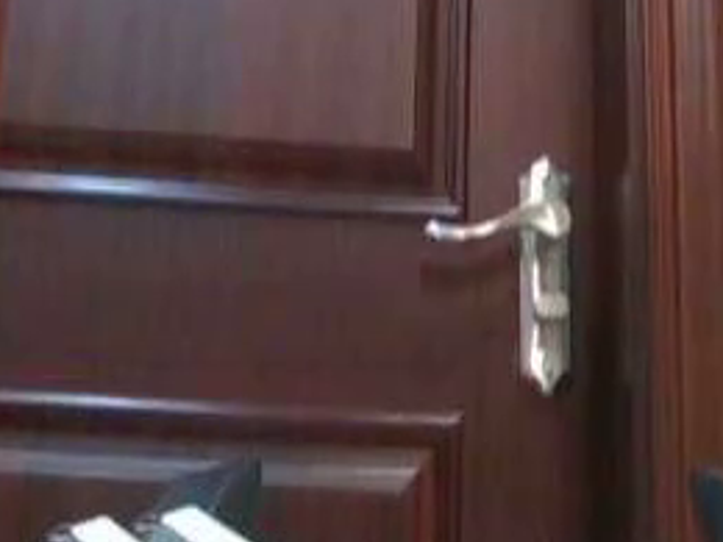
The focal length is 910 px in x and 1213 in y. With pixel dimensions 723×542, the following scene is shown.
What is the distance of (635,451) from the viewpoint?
2.147ft

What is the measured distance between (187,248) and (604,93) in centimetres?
36.4

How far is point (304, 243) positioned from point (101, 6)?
9.42 inches

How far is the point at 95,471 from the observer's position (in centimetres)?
74.0

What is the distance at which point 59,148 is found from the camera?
0.777 metres

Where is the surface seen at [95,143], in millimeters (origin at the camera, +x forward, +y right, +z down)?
(777, -222, -83)

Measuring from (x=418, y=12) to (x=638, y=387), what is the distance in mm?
311

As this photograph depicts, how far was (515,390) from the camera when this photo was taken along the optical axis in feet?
2.421

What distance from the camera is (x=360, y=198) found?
2.508ft

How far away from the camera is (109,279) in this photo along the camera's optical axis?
0.759 m

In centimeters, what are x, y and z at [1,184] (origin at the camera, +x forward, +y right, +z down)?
(77.3, -29.7, -5.6)

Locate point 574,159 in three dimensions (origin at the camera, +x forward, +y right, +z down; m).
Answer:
(0.765, 0.185, -0.073)

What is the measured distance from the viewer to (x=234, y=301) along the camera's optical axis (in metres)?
0.754

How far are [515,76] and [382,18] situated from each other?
124mm

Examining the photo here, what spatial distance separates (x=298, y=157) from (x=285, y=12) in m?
0.101

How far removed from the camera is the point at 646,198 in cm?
66.3

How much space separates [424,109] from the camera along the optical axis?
77.5cm
